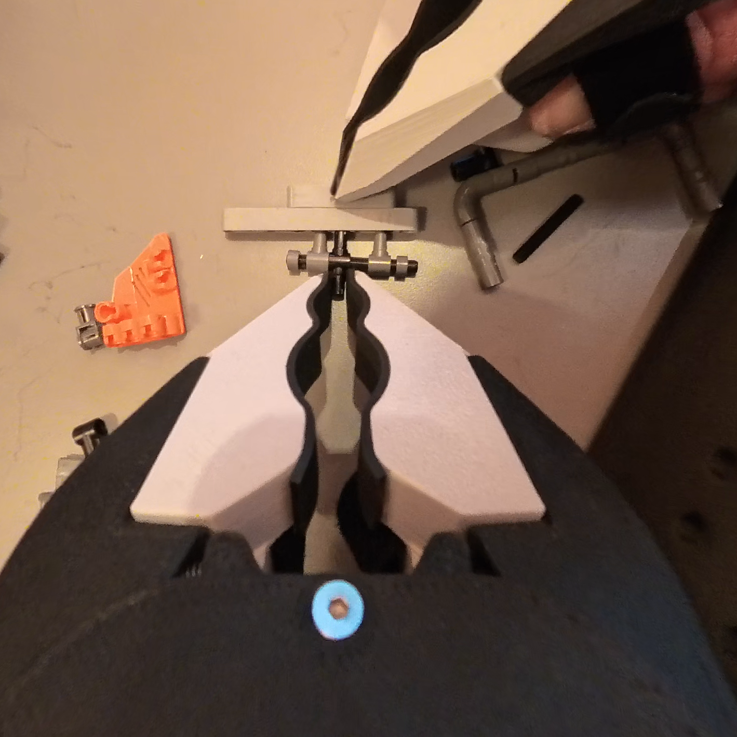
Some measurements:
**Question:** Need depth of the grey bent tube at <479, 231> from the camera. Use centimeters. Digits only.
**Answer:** 14.5

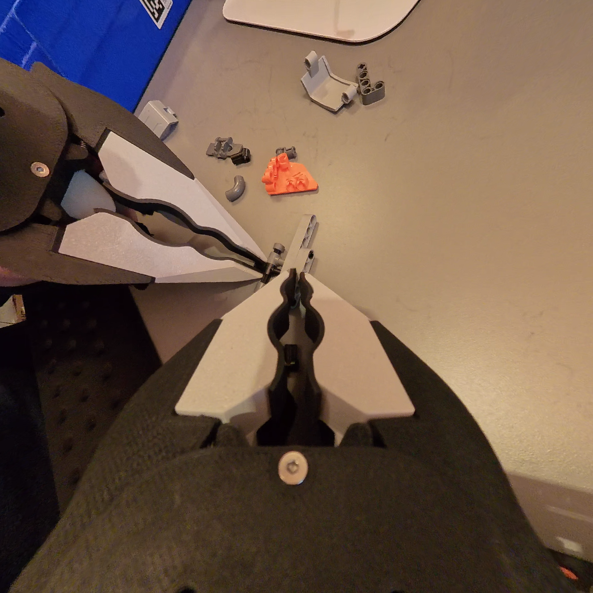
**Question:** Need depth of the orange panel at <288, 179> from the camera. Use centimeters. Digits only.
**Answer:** 18.1

